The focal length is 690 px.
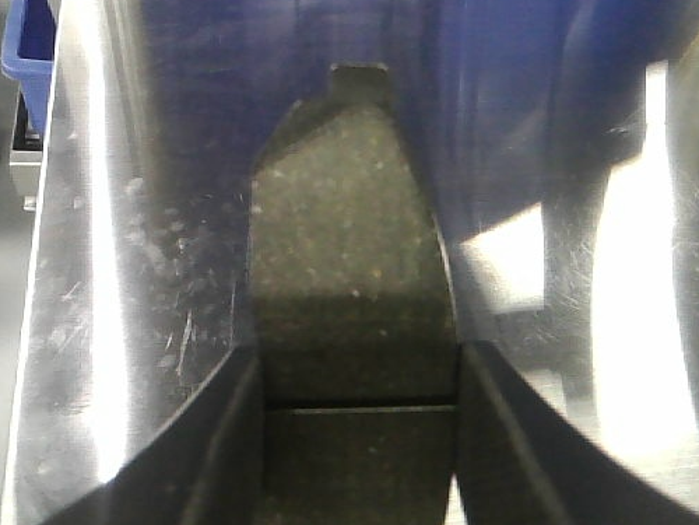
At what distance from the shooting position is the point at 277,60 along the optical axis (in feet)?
1.266

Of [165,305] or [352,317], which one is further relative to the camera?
[165,305]

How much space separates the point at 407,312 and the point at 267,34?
0.320 metres

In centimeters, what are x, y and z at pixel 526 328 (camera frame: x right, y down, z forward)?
(8.3, 3.1, 32.4)

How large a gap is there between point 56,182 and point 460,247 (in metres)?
0.202

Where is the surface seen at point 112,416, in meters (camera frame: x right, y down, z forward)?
(-0.097, 0.063, 0.291)

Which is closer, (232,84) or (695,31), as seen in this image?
(232,84)

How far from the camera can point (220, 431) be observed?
3.47 inches

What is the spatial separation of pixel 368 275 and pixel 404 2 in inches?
13.65

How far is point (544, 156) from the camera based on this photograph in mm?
371

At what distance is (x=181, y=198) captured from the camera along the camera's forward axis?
342 millimetres

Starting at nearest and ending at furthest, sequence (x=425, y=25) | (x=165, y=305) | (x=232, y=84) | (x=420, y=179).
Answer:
1. (x=420, y=179)
2. (x=165, y=305)
3. (x=232, y=84)
4. (x=425, y=25)

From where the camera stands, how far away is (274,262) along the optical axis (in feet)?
0.375

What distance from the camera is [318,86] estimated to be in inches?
14.55

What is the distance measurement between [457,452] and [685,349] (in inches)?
9.90

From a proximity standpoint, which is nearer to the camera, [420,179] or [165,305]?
[420,179]

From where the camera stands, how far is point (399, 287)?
0.115 metres

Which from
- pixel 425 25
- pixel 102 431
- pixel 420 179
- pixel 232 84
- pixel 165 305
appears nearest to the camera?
pixel 420 179

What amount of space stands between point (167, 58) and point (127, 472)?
0.343 meters

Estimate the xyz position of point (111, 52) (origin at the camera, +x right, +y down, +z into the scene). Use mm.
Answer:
(-133, -118, 383)

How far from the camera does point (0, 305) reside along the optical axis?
116.1 centimetres

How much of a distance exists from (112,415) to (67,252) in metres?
0.082

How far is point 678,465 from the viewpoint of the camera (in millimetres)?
302
